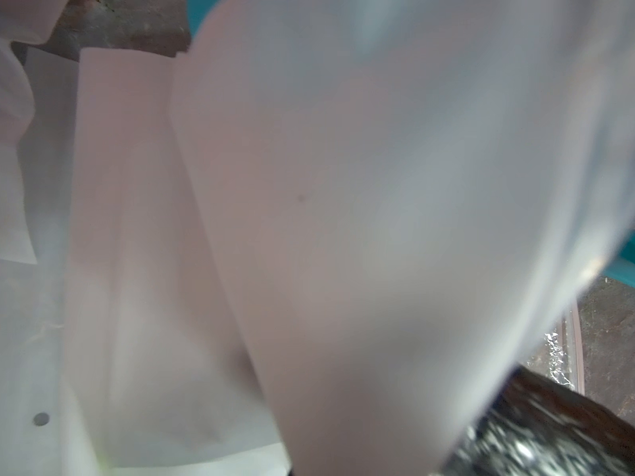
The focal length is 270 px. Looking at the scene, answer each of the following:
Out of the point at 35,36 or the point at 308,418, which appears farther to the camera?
the point at 35,36

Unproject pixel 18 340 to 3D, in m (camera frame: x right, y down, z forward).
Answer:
(-0.164, 0.053, 0.158)

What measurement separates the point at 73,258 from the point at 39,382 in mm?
69

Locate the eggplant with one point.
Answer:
(554, 432)

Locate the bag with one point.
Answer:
[369,206]

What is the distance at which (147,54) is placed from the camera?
0.166 meters

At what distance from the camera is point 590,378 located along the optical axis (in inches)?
12.66

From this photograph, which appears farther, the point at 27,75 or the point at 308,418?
the point at 27,75

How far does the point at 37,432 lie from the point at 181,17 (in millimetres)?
244

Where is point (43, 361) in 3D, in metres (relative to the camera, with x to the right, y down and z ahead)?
(-0.154, 0.065, 0.162)

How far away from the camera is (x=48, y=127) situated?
0.155 meters

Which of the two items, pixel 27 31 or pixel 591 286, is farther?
pixel 591 286

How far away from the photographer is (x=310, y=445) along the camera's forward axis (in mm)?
65

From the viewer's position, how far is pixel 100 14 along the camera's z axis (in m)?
0.160

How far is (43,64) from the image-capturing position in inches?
6.08

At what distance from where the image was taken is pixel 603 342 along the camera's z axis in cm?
32.4

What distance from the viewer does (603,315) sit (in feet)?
1.049

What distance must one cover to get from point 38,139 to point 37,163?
0.012m

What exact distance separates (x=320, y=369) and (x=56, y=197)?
16.8 centimetres
